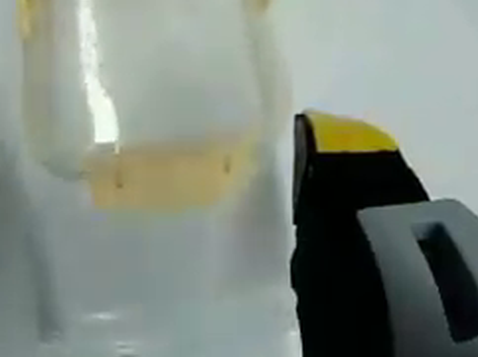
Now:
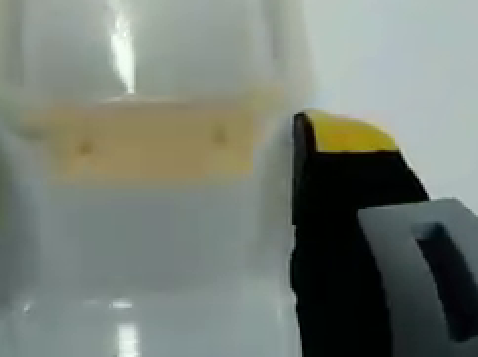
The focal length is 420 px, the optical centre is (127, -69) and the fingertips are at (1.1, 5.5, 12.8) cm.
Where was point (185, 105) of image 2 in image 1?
[192, 139]
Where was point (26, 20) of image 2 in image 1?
[55, 78]
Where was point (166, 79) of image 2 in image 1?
[174, 121]
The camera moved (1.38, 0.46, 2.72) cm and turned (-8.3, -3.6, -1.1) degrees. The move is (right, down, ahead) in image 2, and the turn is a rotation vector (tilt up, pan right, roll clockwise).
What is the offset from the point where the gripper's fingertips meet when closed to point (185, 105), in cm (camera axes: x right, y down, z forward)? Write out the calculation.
Same point in image 1: (192, 139)
Lens distortion: too large to triangulate
Depth ≈ 13.0 cm
Right of the camera ≈ 1.9 cm
Down from the camera ≈ 5.8 cm
Offset = (right, down, depth) - fingertips = (1.9, 5.8, 13.0) - (1.1, 5.5, 12.8) = (0.8, 0.3, 0.2) cm
Between the fingers? yes
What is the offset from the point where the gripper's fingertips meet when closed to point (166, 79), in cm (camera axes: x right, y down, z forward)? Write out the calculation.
Same point in image 1: (174, 121)
Lens distortion: large, but it mostly cancels out here
Corrected for the turn = (174, 121) rotated by (8.3, 3.6, 1.1) degrees = (195, 54)
Disparity in x = 195 - 166 = 29 px
Pixels from centre = 195 - 127 = 68 px
Depth = (focal length * move right - pixels from centre * move ahead) / disparity = (420 * 1.38 - 68 * 2.72) / 29 = (579.6 - 184.96) / 29 = 394.64 / 29 = 13.6 cm
Right of the camera ≈ 1.3 cm
Down from the camera ≈ 5.1 cm
Offset = (right, down, depth) - fingertips = (1.3, 5.1, 13.6) - (1.1, 5.5, 12.8) = (0.2, -0.4, 0.8) cm
Between the fingers? maybe
